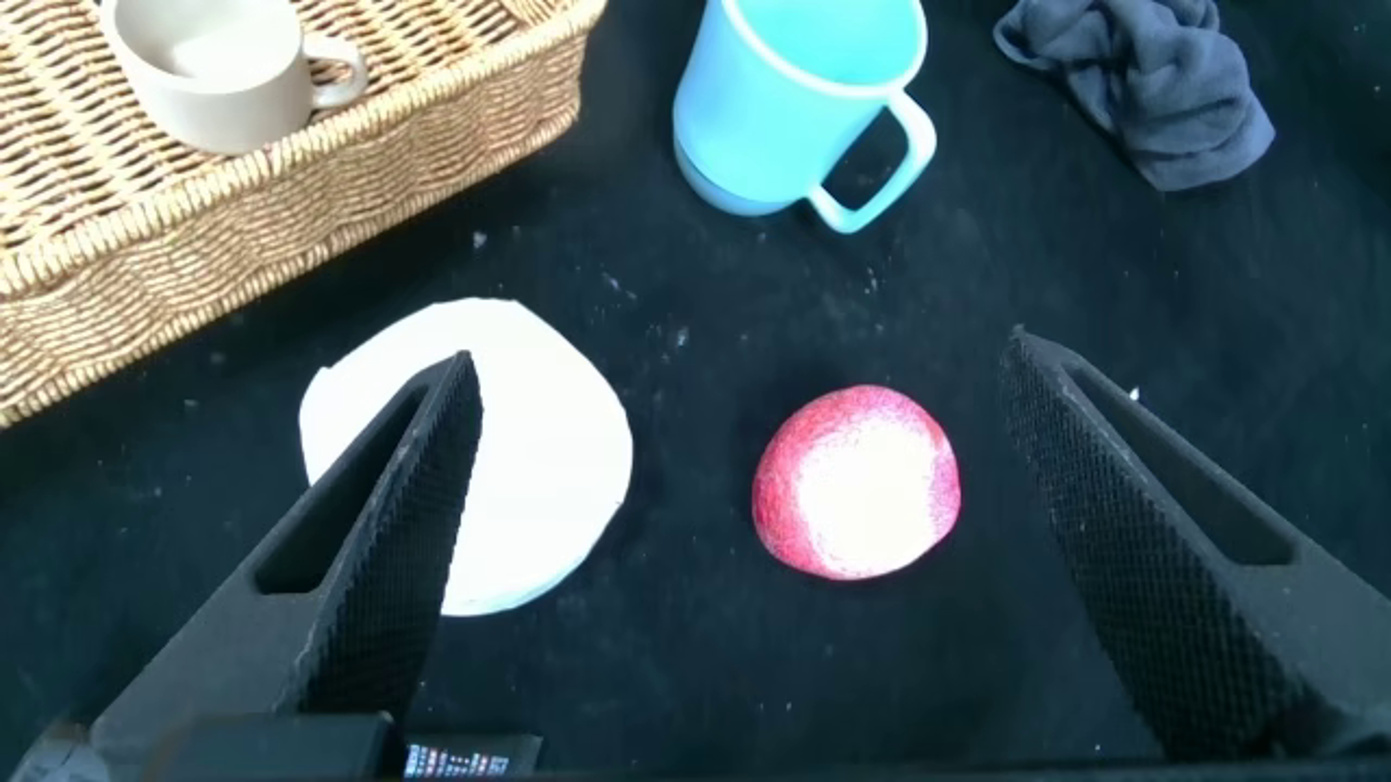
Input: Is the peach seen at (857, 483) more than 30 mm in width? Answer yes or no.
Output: Yes
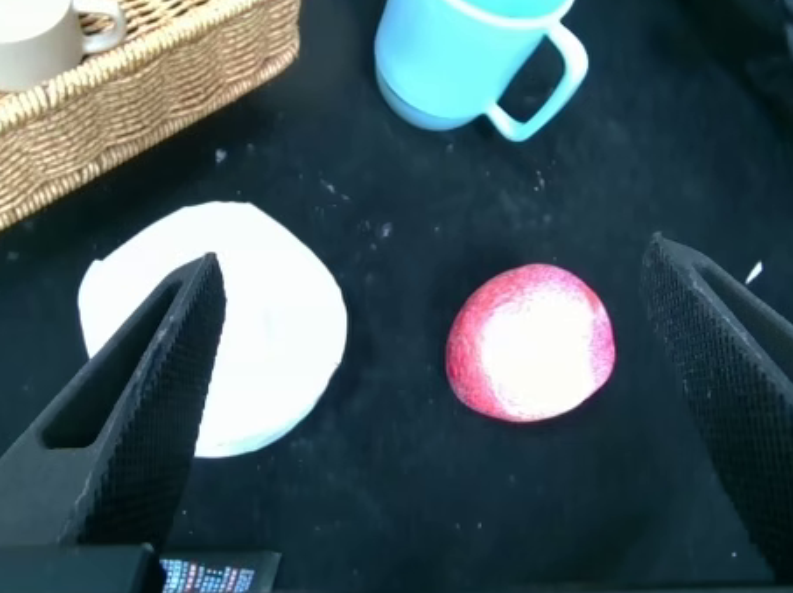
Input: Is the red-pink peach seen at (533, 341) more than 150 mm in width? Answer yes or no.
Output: No
